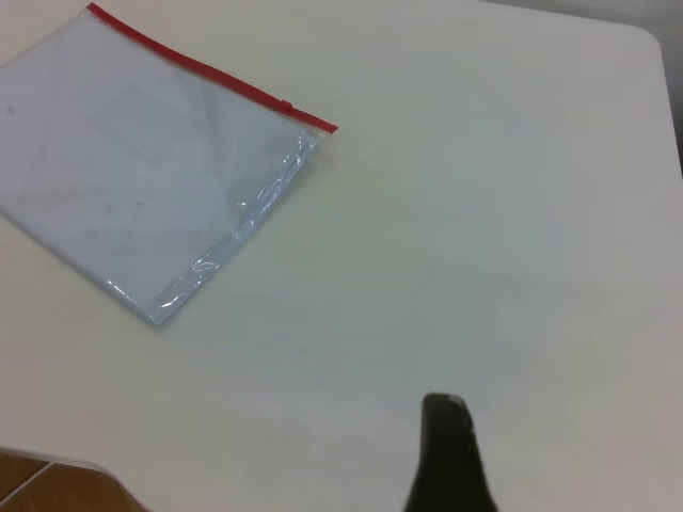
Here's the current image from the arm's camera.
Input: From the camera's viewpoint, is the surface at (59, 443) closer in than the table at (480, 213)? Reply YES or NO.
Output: YES
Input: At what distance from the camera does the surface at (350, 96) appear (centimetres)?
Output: ~64.0 cm
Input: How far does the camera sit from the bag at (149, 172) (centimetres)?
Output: ~57.4 cm
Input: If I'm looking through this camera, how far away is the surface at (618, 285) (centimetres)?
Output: ~54.3 cm
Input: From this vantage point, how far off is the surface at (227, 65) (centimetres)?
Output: ~65.1 cm
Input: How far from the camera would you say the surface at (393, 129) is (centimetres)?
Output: ~62.0 cm
